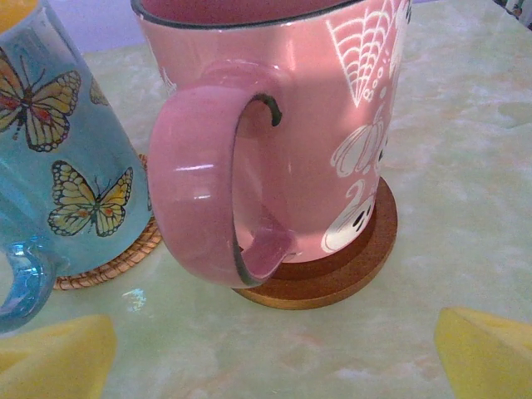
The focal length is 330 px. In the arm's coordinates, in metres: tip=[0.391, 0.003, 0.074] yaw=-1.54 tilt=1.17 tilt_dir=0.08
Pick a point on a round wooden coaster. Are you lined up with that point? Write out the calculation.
Round wooden coaster: at (348, 266)
Going straight down, the gripper lands at: (274, 326)
Error right in the image: about 0.030 m
Error up in the image: about 0.045 m
Image right, in the arm's axes = (cos(yaw), sin(yaw)) = (cos(-1.54), sin(-1.54)) = (0.031, -1.000)
Image up, in the arm's axes = (-sin(yaw), cos(yaw)) = (1.000, 0.031)
Move = error right * image right + error up * image up = 0.030 * (0.031, -1.000) + 0.045 * (1.000, 0.031) = (0.046, -0.029) m
Goal = tip + move = (0.391, 0.003) + (0.046, -0.029) = (0.437, -0.026) m
Length of the move = sqrt(0.046^2 + (-0.029)^2) = 0.054 m
Lined up (within 0.02 m)? 0.054 >= 0.02, so no
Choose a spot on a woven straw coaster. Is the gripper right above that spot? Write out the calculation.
Woven straw coaster: at (115, 262)
Going straight down, the gripper lands at: (274, 326)
Error right in the image: about -0.096 m
Error up in the image: about 0.061 m
Image right, in the arm's axes = (cos(yaw), sin(yaw)) = (cos(-1.54), sin(-1.54)) = (0.031, -1.000)
Image up, in the arm's axes = (-sin(yaw), cos(yaw)) = (1.000, 0.031)
Move = error right * image right + error up * image up = -0.096 * (0.031, -1.000) + 0.061 * (1.000, 0.031) = (0.058, 0.098) m
Goal = tip + move = (0.391, 0.003) + (0.058, 0.098) = (0.449, 0.101) m
Length of the move = sqrt(0.058^2 + 0.098^2) = 0.114 m
Lined up (within 0.02 m)? 0.114 >= 0.02, so no
